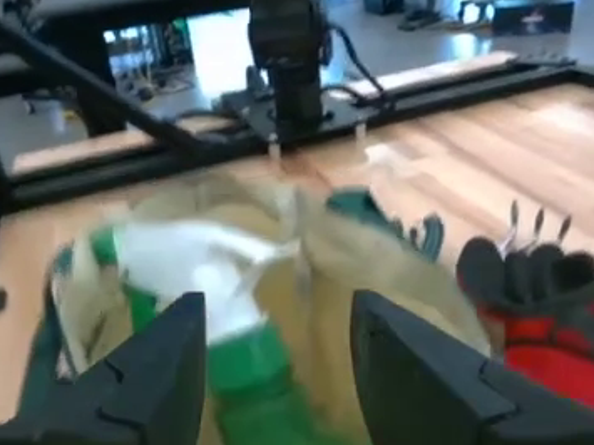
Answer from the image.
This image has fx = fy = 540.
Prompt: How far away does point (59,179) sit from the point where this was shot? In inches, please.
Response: approx. 23.2 inches

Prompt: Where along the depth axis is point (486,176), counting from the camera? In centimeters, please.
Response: approx. 54.2 centimeters

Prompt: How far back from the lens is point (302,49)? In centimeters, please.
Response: approx. 58.6 centimeters

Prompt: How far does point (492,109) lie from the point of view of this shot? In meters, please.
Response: approx. 0.690 meters

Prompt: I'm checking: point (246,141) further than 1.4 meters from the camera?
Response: nope

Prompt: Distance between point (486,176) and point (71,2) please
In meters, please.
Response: approx. 0.810 meters

